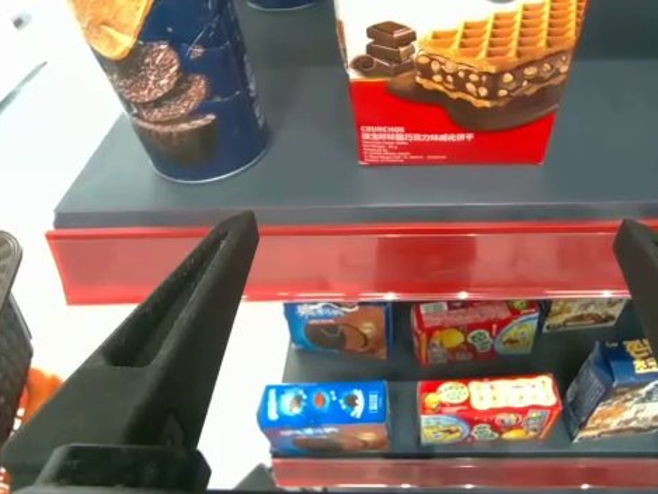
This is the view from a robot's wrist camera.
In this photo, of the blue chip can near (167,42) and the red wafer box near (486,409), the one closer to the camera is the blue chip can.
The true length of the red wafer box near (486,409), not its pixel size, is 15.1 centimeters.
